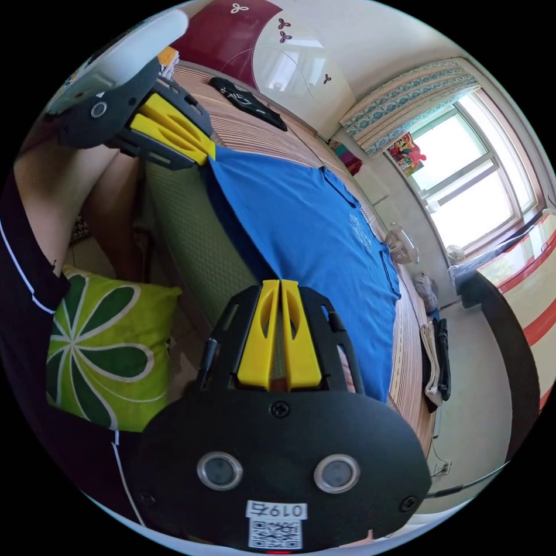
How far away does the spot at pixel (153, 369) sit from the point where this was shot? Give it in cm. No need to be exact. ~20 cm
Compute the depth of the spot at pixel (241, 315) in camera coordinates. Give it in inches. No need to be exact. ~3 in
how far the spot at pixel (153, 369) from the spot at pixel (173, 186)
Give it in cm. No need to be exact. ~34 cm
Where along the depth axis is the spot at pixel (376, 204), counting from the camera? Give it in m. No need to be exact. ~1.91 m
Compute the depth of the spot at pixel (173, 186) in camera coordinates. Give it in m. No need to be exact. ~0.26 m
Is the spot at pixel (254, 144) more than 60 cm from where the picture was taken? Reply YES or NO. NO
